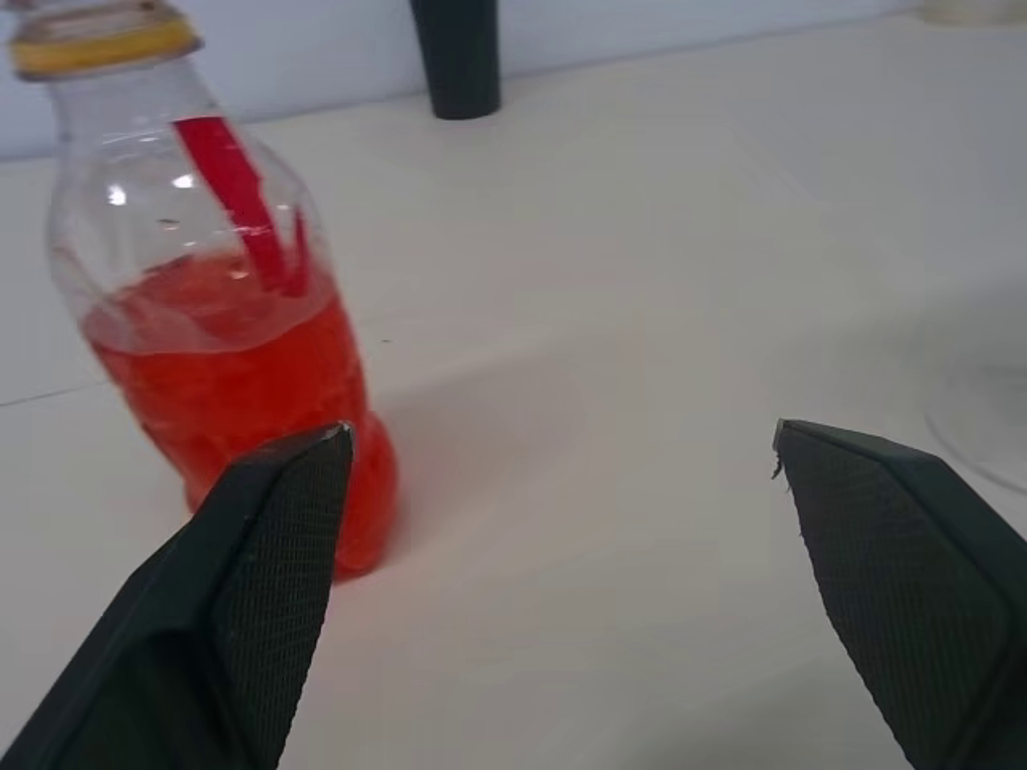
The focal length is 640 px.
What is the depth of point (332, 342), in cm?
16.2
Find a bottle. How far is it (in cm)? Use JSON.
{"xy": [273, 356], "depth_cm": 14.9}
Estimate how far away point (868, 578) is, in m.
0.078
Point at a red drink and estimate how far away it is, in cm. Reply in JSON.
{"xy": [227, 364], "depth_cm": 14.5}
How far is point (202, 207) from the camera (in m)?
0.134
